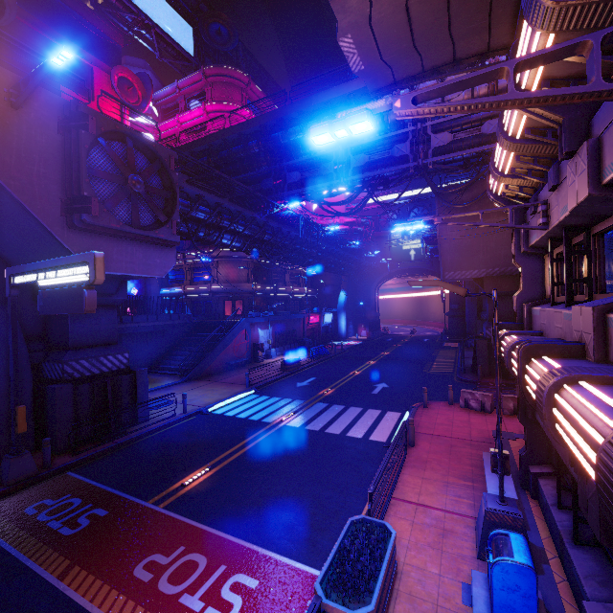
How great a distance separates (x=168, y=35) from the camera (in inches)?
1533

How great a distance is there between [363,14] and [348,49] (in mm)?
964

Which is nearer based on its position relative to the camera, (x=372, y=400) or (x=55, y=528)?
(x=55, y=528)

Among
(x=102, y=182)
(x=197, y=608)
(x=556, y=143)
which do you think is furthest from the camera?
(x=102, y=182)

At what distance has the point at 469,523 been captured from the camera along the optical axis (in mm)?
7715

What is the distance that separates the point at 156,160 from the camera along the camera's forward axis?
43.3 feet

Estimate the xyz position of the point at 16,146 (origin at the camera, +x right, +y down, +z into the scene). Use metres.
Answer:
(-9.17, -5.08, 9.70)

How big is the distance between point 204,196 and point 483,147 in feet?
52.0

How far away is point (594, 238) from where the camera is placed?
5816mm

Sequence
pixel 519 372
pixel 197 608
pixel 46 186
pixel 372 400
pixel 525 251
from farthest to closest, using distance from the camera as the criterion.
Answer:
pixel 372 400
pixel 46 186
pixel 525 251
pixel 197 608
pixel 519 372

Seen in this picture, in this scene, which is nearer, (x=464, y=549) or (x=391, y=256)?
(x=464, y=549)

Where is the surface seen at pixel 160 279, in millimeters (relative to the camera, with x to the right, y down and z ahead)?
(-20939, -3913, 43938)

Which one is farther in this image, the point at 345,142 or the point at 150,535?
the point at 345,142

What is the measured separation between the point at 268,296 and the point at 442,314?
4284 cm

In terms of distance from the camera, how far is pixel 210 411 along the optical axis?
1736 cm

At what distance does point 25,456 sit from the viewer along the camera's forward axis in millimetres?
10633

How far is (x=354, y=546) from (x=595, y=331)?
18.2 ft

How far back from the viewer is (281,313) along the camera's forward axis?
126ft

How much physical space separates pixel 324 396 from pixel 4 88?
1929 cm

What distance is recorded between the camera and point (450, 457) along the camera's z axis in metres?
11.0

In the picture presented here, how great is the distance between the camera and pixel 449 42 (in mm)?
8359

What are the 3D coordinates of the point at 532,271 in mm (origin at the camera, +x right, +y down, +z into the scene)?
(6491, -1006, 8820)

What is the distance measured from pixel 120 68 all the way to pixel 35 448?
38065 millimetres
